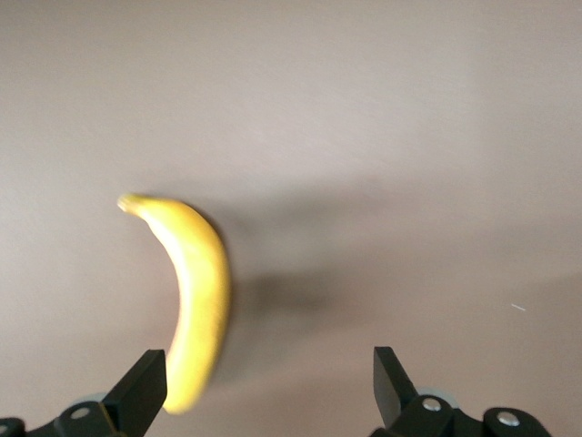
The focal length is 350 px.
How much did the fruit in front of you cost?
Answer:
Can't tell from the photo.
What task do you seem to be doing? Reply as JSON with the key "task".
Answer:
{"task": "reaching to pick up a banana"}
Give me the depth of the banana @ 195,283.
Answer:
Around 276 mm.
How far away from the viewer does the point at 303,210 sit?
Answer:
Around 294 mm.
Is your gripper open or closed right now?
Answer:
My gripper is open, with its two fingers spread wide apart.
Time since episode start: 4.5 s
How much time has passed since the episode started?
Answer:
4.5 s
